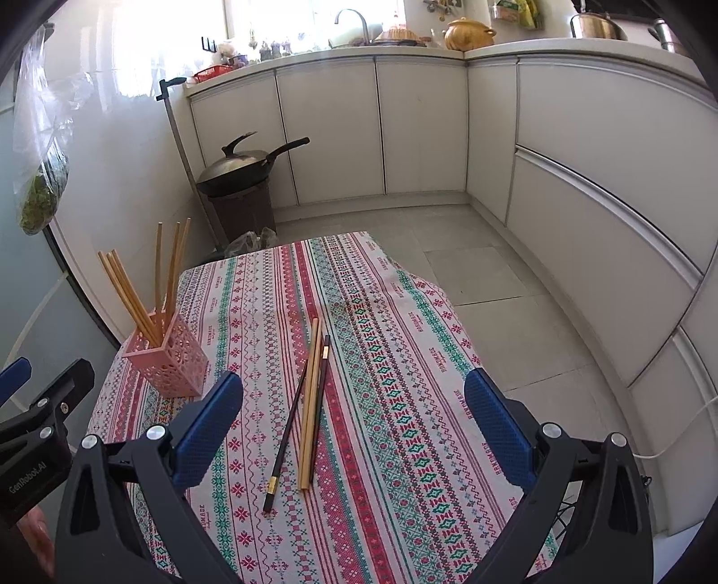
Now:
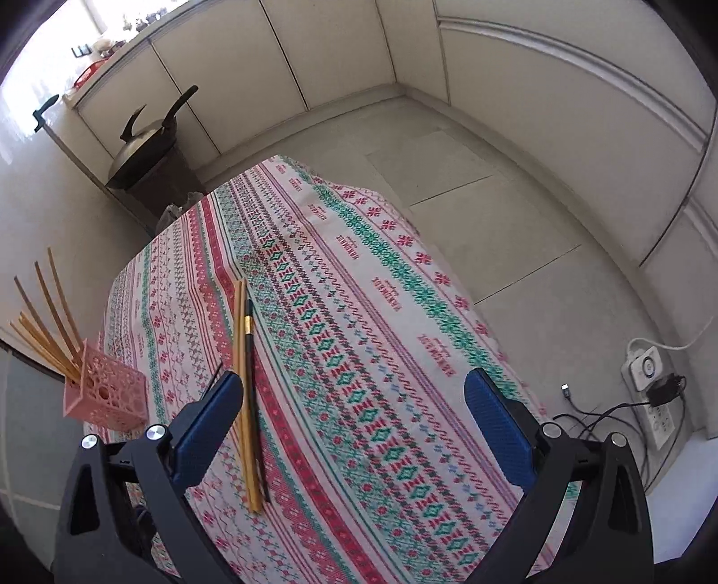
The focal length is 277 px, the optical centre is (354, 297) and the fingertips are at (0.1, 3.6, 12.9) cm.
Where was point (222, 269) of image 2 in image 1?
[313, 305]
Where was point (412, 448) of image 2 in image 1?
[435, 460]
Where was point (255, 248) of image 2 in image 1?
[345, 300]
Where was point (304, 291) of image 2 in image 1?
[379, 342]
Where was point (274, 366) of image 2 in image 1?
[345, 386]
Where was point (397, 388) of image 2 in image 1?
[434, 420]
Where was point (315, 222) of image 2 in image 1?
[395, 297]
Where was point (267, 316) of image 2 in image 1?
[346, 351]
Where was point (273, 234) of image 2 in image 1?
[361, 295]
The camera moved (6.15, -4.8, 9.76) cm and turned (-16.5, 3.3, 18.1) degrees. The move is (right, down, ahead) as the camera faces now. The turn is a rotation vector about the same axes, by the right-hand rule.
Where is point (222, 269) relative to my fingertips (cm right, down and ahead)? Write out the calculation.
In image 1: (313, 305)
Lens distortion: too large to triangulate
Depth by eye ≈ 30.4 cm
Right of the camera ≈ -15.8 cm
Down from the camera ≈ -3.3 cm
Offset = (right, down, depth) - fingertips = (-15.8, -3.3, 30.4) - (0.1, 3.6, 12.9) = (-15.9, -6.9, 17.5) cm
Would closing now pinch that exact spot? no
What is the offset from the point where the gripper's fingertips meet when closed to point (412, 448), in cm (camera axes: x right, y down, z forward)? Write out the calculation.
In image 1: (435, 460)
Lens distortion: too large to triangulate
Depth by eye ≈ 17.5 cm
Right of the camera ≈ 4.2 cm
Down from the camera ≈ 10.8 cm
Offset = (right, down, depth) - fingertips = (4.2, 10.8, 17.5) - (0.1, 3.6, 12.9) = (4.1, 7.2, 4.6) cm
Would closing now pinch that exact spot? no
